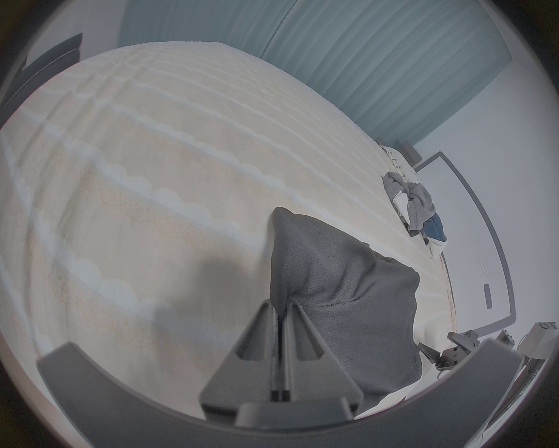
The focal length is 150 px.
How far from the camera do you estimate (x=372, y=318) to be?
148 mm

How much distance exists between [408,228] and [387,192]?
0.136 m

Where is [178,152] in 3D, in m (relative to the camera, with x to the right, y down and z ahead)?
(-0.099, -0.072, 0.126)

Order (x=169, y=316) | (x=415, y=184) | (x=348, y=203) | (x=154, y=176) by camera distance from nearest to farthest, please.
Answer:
1. (x=169, y=316)
2. (x=154, y=176)
3. (x=348, y=203)
4. (x=415, y=184)

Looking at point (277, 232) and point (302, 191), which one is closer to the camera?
point (277, 232)

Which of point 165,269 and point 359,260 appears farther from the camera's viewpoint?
point 359,260

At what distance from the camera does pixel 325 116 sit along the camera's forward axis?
0.491 metres

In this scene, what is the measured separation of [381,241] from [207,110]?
1.214ft

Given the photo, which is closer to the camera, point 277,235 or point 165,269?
point 165,269

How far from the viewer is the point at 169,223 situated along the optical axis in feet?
0.322

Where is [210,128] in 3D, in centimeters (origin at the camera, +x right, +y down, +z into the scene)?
(-8.5, -12.1, 16.1)

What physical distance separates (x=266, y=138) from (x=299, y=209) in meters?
0.124

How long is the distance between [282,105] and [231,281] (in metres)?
0.402

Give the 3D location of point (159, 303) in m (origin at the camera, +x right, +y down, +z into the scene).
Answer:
(-0.075, 0.050, 0.073)

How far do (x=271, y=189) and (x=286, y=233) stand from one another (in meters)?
0.064

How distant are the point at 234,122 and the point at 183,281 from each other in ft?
0.700

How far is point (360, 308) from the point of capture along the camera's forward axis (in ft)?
0.474

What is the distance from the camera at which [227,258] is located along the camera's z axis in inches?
4.35

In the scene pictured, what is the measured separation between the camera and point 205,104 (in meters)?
0.178

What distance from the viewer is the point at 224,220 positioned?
0.123 meters

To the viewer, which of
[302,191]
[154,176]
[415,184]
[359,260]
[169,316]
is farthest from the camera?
[415,184]

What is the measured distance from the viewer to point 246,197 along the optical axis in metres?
0.144

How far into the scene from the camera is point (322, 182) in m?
0.231
